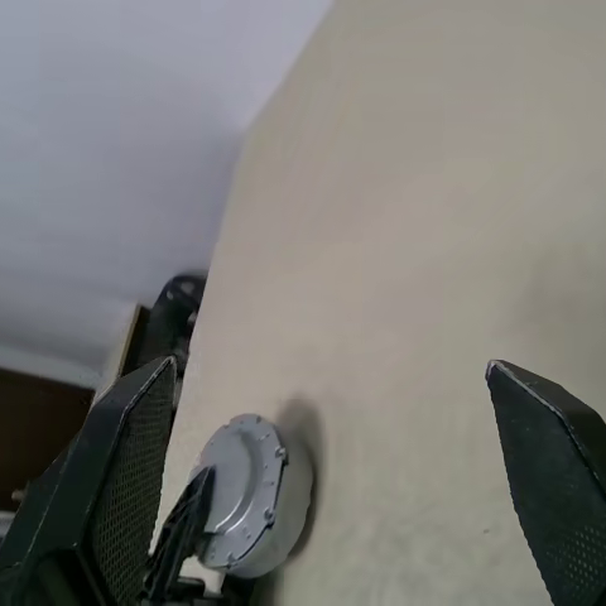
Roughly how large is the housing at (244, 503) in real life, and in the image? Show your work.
Real span ≈ 8.3 cm
Edges: (213, 568), (280, 433)
Span in the image = √((280 - 213)² + (568 - 433)²) = 151 px
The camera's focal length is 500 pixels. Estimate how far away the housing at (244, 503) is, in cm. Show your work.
Depth = focal length · real span / span in the image = 500 · 8.3 / 151 = 27.5 cm
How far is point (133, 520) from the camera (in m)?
0.074
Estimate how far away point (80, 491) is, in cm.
6.4
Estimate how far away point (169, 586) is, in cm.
26.8
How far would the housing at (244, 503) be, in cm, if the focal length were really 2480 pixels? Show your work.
Depth = focal length · real span / span in the image = 2480 · 8.3 / 151 = 136.3 cm
